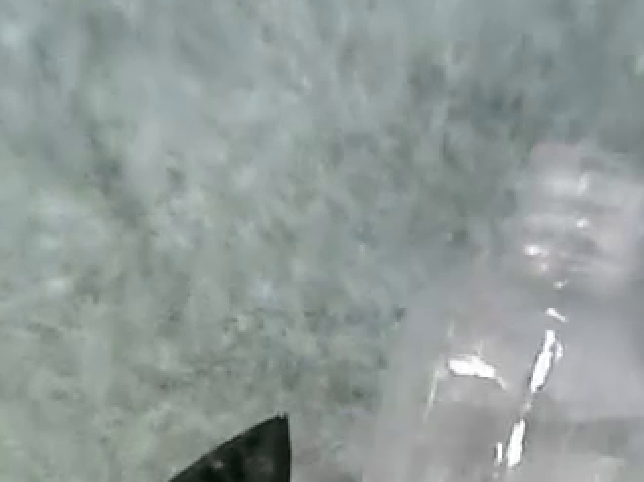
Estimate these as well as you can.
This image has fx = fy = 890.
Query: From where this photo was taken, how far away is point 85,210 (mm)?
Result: About 145 mm from the camera.
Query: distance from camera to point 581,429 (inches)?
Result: Depth: 6.0 in.
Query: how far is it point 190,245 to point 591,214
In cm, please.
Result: About 6.5 cm apart.
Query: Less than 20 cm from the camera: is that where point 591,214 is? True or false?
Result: True.
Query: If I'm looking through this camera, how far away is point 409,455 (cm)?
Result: Maybe 15.6 cm.
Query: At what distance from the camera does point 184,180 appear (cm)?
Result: 14.2 cm from the camera.
